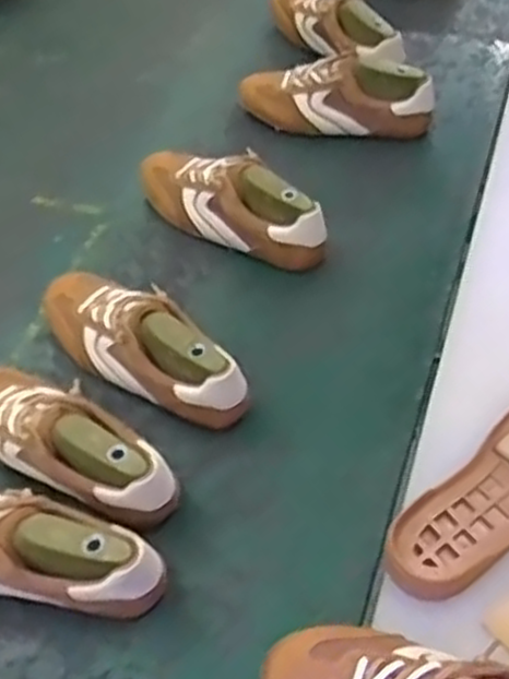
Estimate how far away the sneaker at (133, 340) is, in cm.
80.6
